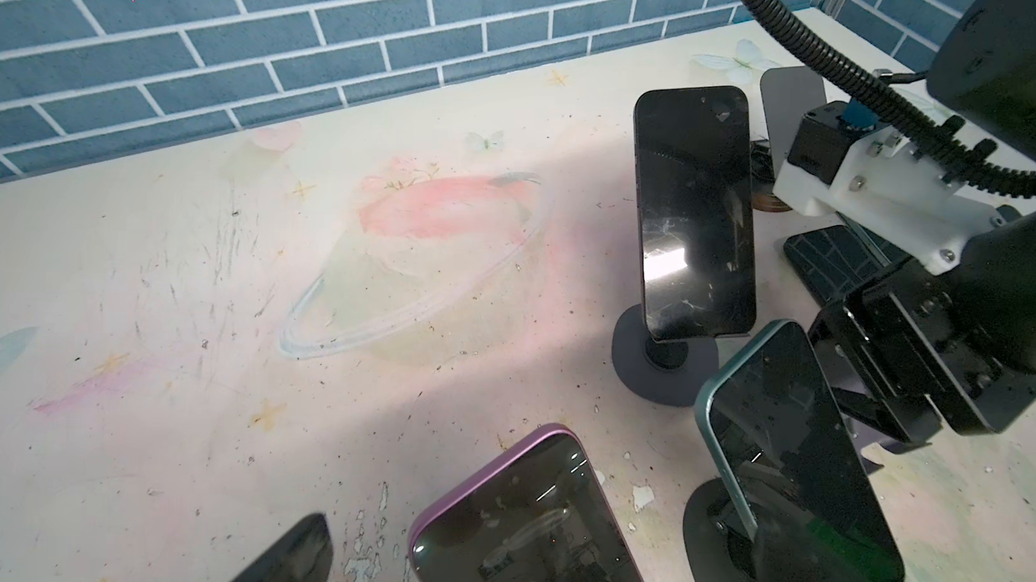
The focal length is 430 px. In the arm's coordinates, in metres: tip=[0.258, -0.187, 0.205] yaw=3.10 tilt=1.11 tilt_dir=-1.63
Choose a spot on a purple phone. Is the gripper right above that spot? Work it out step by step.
Purple phone: pixel (525, 539)
Going straight down, the gripper lands at: (525, 569)
Error right in the image ≈ 0.000 m
Error up in the image ≈ 0.008 m
Image right, in the arm's axes = (cos(yaw), sin(yaw)) = (cos(3.10), sin(3.10)) = (-0.999, 0.042)
Image up, in the arm's axes = (-sin(yaw), cos(yaw)) = (-0.042, -0.999)
Move = error right * image right + error up * image up = 0.000 * (-0.999, 0.042) + 0.008 * (-0.042, -0.999) = (0.000, -0.008) m
Target = tip + move = (0.258, -0.187) + (0.000, -0.008) = (0.258, -0.195) m
Length of the move = sqrt(0.000^2 + (-0.008)^2) = 0.008 m
Lined up (within 0.02 m)? 0.008 < 0.02, so yes
